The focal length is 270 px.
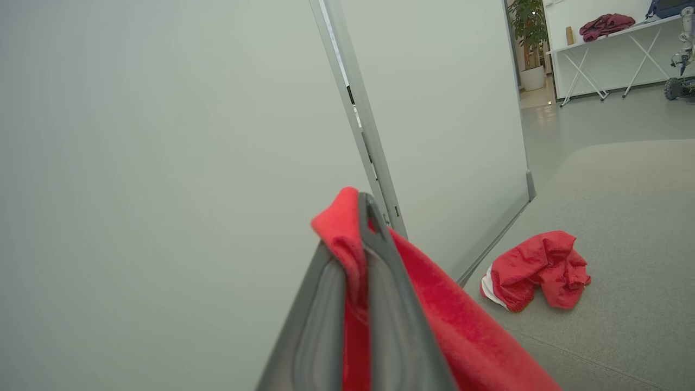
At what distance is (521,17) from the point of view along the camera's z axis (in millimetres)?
4299

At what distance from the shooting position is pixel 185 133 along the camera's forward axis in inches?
18.58

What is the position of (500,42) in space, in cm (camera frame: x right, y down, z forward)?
(69.4, -65.5, 118.2)

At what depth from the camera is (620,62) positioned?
2775mm

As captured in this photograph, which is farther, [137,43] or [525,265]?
[525,265]

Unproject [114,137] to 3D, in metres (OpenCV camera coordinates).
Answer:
(-0.374, -0.079, 0.409)

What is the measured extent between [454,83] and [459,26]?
0.230m

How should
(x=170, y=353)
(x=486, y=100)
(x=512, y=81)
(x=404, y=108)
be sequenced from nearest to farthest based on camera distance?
(x=170, y=353)
(x=404, y=108)
(x=486, y=100)
(x=512, y=81)

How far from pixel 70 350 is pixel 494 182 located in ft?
4.569

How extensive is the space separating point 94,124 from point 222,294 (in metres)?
0.370

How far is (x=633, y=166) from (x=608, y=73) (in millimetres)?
3200

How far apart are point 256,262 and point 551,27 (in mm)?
4295

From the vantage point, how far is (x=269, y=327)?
23.16 inches

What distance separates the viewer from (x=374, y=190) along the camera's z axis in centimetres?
77.0

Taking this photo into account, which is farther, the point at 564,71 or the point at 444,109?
the point at 564,71

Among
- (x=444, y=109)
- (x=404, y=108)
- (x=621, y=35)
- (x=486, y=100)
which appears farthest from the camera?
(x=621, y=35)

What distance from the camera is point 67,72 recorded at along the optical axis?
368 millimetres

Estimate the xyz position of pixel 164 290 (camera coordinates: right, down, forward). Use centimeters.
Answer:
(-33.1, 18.8, 46.5)

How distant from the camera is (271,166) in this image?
58.1 cm

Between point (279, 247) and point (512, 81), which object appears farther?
point (512, 81)

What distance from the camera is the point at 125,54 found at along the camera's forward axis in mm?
411

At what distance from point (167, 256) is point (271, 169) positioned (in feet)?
0.832

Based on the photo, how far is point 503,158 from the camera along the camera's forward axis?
1223 mm
